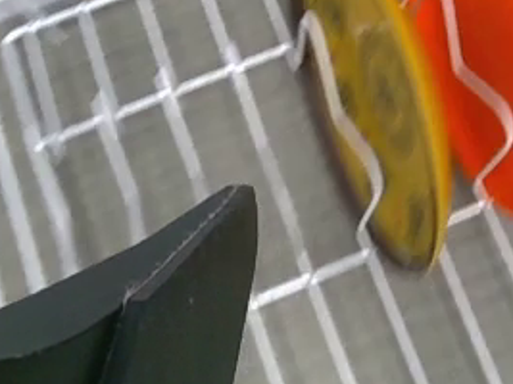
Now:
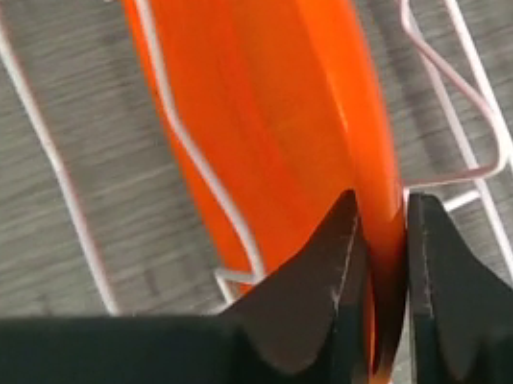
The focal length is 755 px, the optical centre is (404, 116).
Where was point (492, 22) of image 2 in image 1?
out of view
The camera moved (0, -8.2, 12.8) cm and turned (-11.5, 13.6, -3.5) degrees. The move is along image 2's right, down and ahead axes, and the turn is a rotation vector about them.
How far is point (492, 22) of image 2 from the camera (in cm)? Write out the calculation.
Same point in image 1: out of view, so can't triangulate
Depth ≈ 27.0 cm
